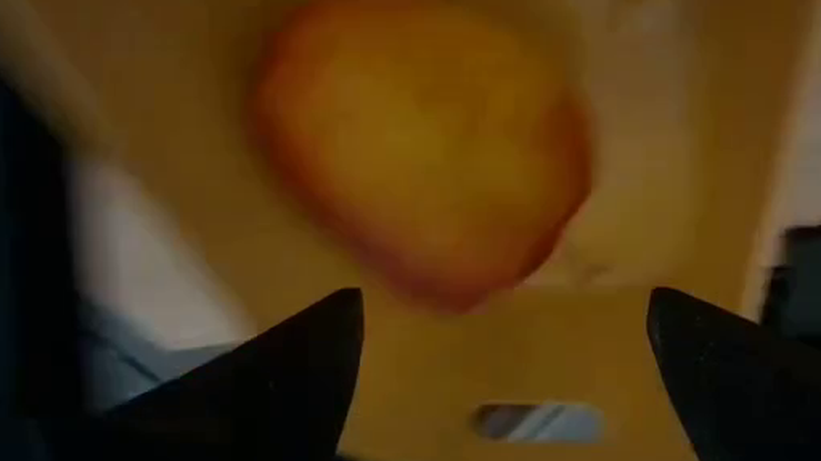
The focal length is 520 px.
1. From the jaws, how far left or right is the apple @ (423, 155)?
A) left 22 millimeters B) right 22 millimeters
A) left 22 millimeters
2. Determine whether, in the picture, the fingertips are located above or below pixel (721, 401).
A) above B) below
A) above
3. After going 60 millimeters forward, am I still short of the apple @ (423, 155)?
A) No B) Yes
A) No
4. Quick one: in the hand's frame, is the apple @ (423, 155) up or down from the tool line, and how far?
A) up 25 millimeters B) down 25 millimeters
A) up 25 millimeters
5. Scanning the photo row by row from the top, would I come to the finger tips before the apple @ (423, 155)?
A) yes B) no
B) no
